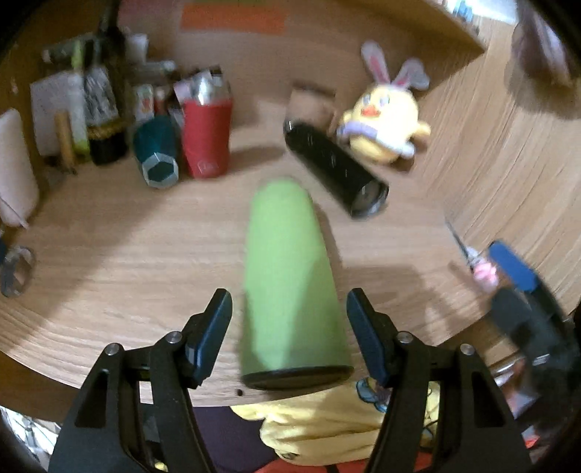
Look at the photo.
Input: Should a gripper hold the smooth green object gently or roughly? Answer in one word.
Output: Gently
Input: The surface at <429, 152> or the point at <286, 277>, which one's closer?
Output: The point at <286, 277>
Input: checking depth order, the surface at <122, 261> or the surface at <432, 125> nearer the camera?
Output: The surface at <122, 261>
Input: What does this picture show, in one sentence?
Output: A dark two-fingered gripper is over a light wooden surface with a green bottle-like object lying between its fingers, and other containers and a yellow plush toy are further back.
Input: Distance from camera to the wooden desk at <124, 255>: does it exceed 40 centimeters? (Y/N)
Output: N
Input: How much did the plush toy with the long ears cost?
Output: Can't tell from a photo.
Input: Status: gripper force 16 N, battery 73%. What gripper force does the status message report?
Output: The reported gripper force is 16 N.
